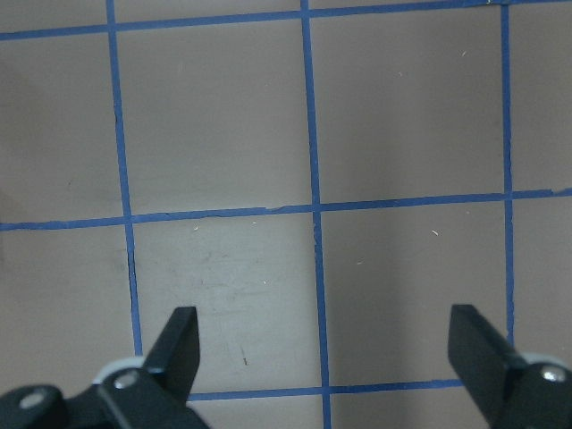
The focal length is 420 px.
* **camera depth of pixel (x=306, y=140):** 52 centimeters
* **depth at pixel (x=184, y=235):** 53 centimeters
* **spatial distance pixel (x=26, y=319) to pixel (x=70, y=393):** 11 centimeters
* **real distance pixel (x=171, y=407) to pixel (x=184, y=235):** 47 centimeters
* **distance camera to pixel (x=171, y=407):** 8 centimeters
